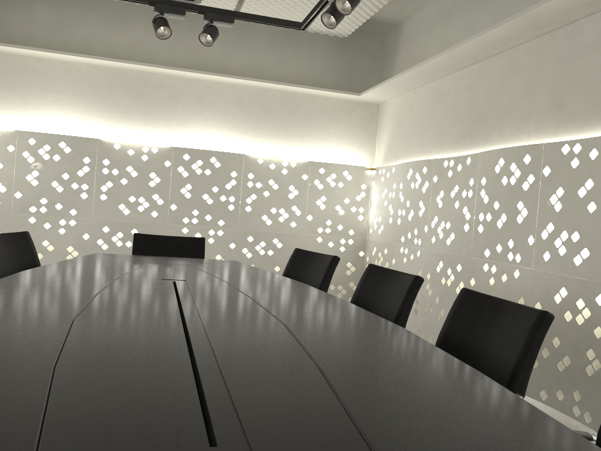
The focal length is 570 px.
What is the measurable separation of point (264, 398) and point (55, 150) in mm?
4172

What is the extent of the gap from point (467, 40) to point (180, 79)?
2562mm

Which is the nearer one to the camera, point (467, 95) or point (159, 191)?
point (467, 95)

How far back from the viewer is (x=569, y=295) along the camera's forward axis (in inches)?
104

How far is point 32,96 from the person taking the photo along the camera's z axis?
182 inches

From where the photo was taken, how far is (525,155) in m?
3.03

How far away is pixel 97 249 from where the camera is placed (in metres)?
4.66

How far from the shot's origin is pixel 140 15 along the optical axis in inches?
189

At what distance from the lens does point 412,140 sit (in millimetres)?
4603

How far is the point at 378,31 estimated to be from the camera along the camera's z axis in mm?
5261

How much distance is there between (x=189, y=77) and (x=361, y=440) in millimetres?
4512

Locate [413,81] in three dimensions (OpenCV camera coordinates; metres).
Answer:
(0.87, -1.11, 4.38)

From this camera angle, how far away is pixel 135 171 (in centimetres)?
484

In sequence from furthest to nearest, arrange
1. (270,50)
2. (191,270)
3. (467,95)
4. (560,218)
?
(270,50) > (467,95) > (560,218) > (191,270)

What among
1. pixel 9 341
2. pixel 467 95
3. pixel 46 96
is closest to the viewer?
pixel 9 341

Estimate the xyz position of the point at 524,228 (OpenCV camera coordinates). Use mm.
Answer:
(1198, 15, 3023)

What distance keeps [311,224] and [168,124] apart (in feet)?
4.97

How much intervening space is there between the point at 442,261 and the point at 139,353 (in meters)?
2.97

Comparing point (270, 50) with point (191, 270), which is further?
point (270, 50)

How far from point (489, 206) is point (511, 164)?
1.01 feet

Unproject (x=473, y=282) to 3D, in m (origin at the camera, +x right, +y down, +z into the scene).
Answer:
(1.09, 0.36, 3.59)

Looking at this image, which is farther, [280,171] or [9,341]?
[280,171]

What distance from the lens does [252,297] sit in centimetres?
194
